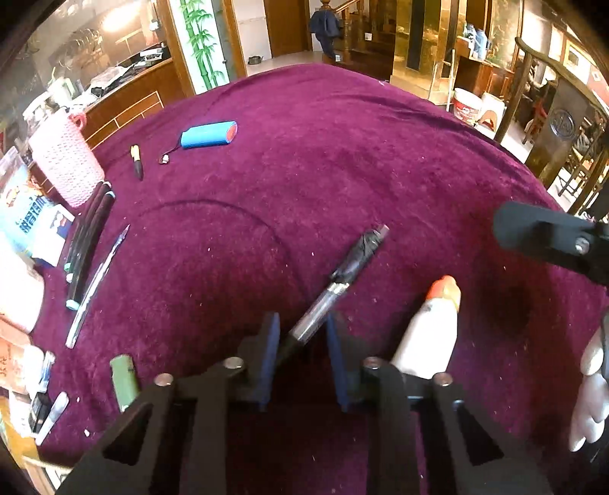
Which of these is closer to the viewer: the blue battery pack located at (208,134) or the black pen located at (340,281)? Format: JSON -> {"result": "black pen"}
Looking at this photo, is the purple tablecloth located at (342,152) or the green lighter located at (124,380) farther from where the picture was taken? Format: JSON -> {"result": "purple tablecloth"}
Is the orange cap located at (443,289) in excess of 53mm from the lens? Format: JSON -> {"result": true}
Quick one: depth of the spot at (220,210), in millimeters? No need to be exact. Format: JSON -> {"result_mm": 178}
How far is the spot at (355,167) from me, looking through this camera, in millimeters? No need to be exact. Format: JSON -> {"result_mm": 194}
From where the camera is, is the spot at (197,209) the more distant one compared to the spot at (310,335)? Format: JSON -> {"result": true}
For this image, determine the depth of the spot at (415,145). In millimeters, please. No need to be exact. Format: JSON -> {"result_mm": 210}
